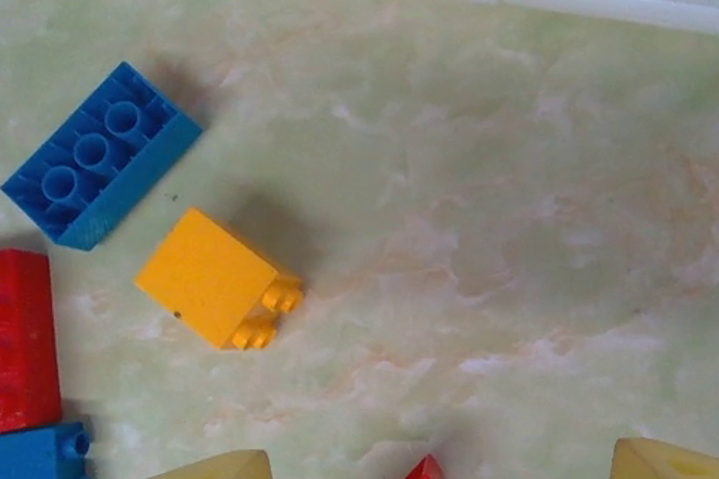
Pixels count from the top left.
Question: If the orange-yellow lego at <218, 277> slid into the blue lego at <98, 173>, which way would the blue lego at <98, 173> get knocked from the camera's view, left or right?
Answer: Left.

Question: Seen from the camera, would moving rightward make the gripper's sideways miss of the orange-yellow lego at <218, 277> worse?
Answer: Yes.

